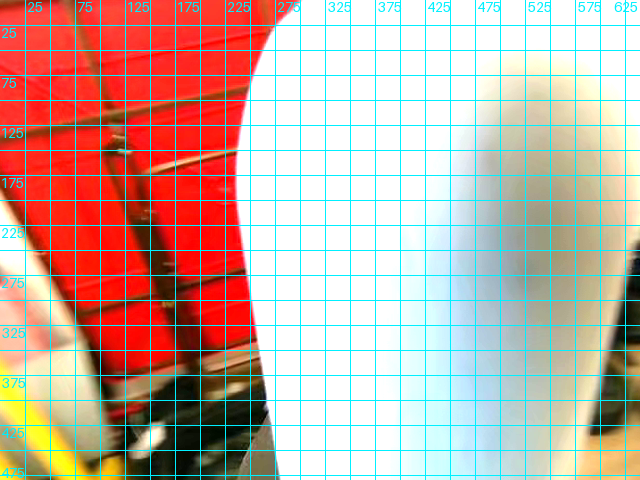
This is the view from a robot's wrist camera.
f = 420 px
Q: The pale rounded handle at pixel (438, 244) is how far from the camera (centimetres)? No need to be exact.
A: 4
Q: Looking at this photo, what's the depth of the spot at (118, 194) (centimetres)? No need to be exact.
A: 84
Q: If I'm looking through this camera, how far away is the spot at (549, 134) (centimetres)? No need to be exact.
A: 4
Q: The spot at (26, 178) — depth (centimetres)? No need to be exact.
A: 82
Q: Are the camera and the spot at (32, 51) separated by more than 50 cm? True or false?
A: true
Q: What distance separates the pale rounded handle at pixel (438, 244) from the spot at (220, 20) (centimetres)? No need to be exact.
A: 90
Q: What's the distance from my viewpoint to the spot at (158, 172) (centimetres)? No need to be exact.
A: 87
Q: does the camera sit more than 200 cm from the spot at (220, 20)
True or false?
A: false
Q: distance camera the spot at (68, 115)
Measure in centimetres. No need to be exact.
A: 80
